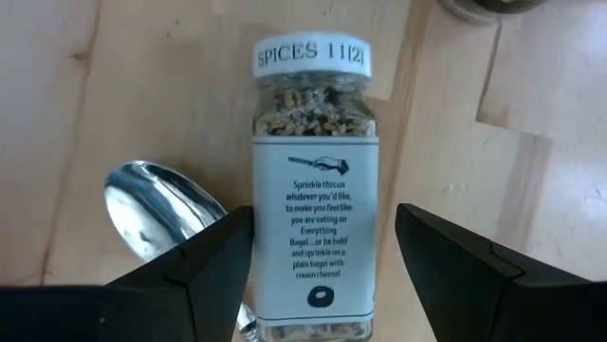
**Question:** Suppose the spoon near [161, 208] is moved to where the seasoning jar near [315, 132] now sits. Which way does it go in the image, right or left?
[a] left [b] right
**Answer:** b

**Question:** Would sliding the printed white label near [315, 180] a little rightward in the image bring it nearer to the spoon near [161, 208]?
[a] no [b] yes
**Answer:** a

